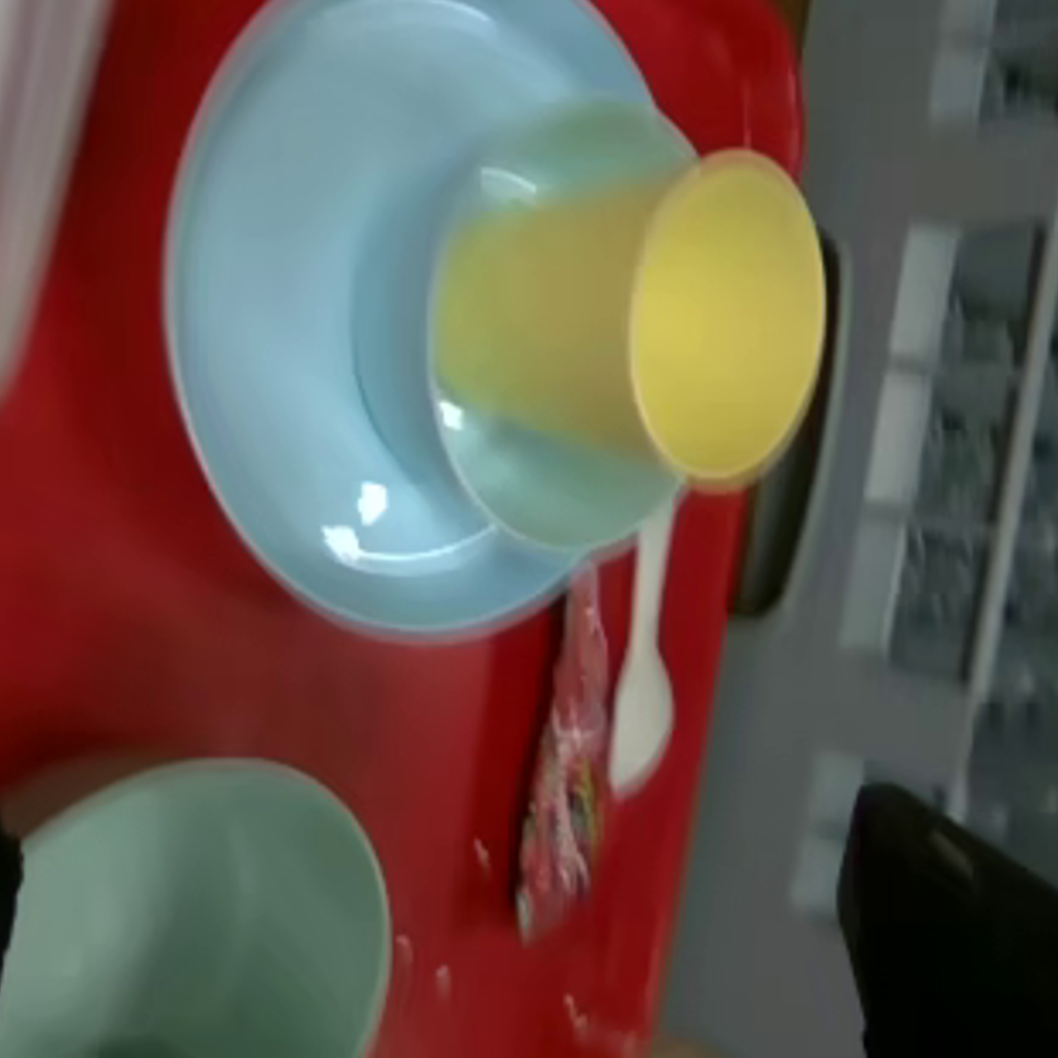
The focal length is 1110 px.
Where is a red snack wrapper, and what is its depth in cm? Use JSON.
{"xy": [568, 800], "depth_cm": 37.4}
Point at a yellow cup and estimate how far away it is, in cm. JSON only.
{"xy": [626, 295], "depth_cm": 23.2}
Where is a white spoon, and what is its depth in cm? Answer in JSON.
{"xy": [643, 718], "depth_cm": 39.2}
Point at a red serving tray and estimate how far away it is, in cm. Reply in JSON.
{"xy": [90, 626], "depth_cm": 26.2}
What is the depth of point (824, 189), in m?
0.410
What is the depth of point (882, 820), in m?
0.087
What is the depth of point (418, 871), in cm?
34.1
